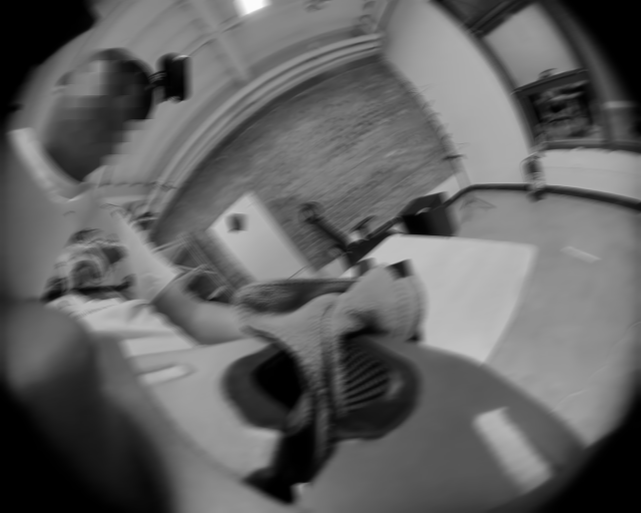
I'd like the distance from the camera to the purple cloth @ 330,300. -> In this image, the depth of the purple cloth @ 330,300 is roughly 10 cm.
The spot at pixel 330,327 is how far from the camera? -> From the lens, the spot at pixel 330,327 is about 8 cm away.
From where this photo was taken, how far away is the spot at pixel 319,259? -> From the lens, the spot at pixel 319,259 is about 196 cm away.
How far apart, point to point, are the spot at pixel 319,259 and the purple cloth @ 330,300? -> A string stretched from the spot at pixel 319,259 to the purple cloth @ 330,300 would measure 187 cm.
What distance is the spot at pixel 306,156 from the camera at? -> The z-distance from the camera to the spot at pixel 306,156 is 157 cm.
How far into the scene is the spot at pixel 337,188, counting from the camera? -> From the viewpoint of this photo, the spot at pixel 337,188 is 170 cm away.
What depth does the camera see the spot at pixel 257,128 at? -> The camera is separated from the spot at pixel 257,128 by 142 cm.
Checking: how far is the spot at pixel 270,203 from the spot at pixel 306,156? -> Taking depth into account, the spot at pixel 270,203 and the spot at pixel 306,156 are 69 cm apart.
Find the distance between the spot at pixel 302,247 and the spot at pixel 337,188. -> The distance from the spot at pixel 302,247 to the spot at pixel 337,188 is 83 cm.
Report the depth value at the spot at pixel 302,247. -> From where the picture was taken, the spot at pixel 302,247 is about 171 cm away.
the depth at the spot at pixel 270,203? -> The spot at pixel 270,203 is at a depth of 171 cm.
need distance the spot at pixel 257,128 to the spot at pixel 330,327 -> The direct distance between the spot at pixel 257,128 and the spot at pixel 330,327 works out to 219 cm.
